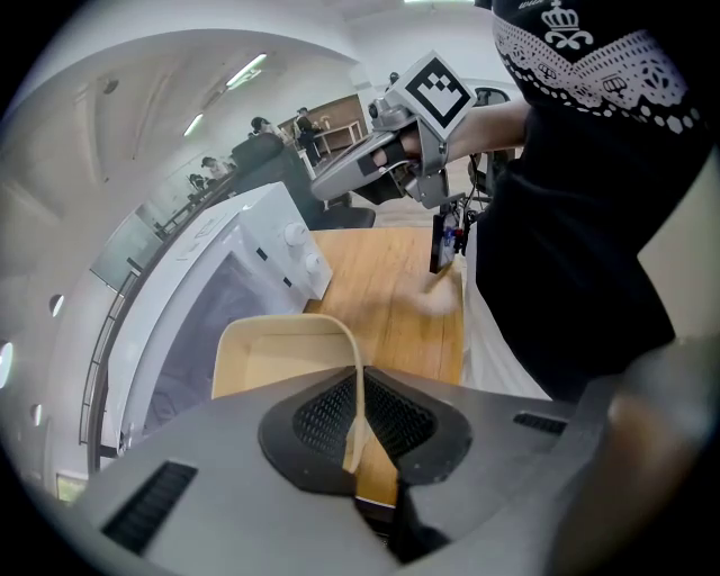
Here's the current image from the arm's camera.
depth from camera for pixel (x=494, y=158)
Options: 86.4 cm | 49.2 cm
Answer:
86.4 cm
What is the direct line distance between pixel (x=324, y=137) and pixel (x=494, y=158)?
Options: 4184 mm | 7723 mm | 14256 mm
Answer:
4184 mm
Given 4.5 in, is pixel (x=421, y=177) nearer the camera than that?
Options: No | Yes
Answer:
No
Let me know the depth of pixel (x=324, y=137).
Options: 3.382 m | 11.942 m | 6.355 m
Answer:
3.382 m
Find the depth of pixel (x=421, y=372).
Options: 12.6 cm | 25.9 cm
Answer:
25.9 cm
